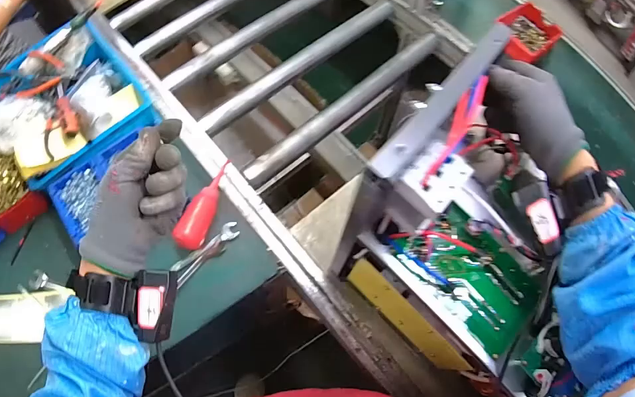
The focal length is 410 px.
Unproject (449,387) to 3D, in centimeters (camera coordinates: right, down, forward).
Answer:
(23.0, 30.4, 59.2)

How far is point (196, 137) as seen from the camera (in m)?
0.760

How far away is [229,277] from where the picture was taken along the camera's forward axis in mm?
652

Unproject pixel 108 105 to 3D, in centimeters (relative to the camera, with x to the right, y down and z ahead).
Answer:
(-37.7, -17.1, 65.8)

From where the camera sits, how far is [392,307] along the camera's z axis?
0.583 metres

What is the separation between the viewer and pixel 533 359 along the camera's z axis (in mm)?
366

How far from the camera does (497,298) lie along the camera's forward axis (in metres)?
0.408

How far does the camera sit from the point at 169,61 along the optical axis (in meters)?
1.221

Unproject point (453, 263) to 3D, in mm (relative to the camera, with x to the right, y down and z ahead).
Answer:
(149, 70, 420)

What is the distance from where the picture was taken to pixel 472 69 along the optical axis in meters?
0.363

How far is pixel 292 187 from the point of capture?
120.9cm

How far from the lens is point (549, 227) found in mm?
342
